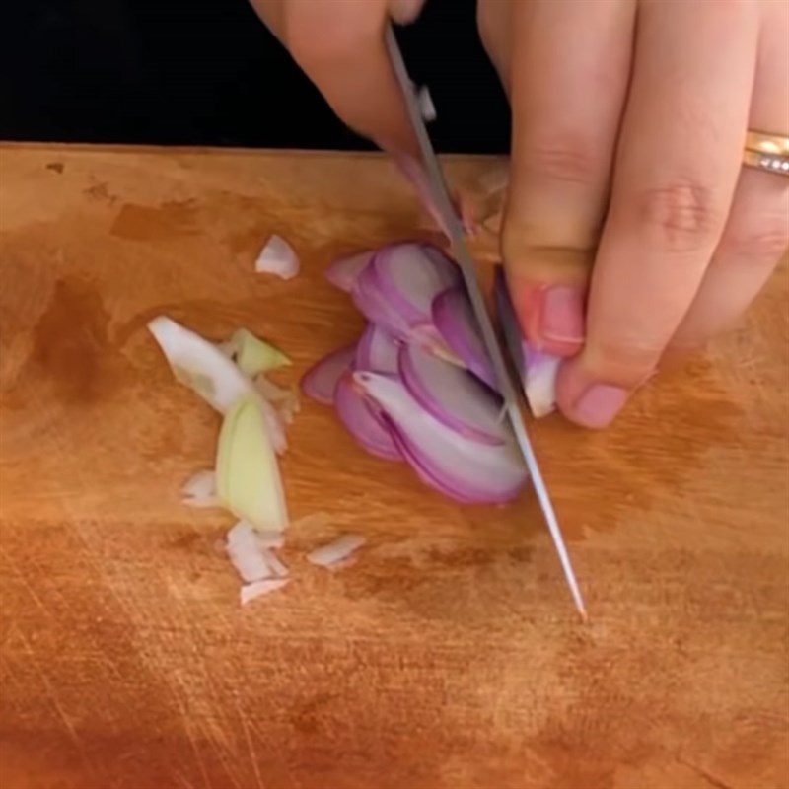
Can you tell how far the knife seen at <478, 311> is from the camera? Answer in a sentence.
The z-distance from the camera to the knife seen at <478, 311> is 49.4 cm.
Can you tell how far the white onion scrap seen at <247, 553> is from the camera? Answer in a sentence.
The z-distance from the camera to the white onion scrap seen at <247, 553> is 49.9 cm.
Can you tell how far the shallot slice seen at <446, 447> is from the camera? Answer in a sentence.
The z-distance from the camera to the shallot slice seen at <446, 447> is 50.5 cm.
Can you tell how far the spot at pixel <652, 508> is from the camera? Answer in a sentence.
The z-distance from the camera to the spot at pixel <652, 508> is 50.5 cm.
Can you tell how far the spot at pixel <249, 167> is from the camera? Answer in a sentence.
The z-distance from the camera to the spot at pixel <249, 167> is 54.1 cm.
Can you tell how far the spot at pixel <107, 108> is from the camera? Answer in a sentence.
The z-distance from the camera to the spot at pixel <107, 108> is 55.8 cm.
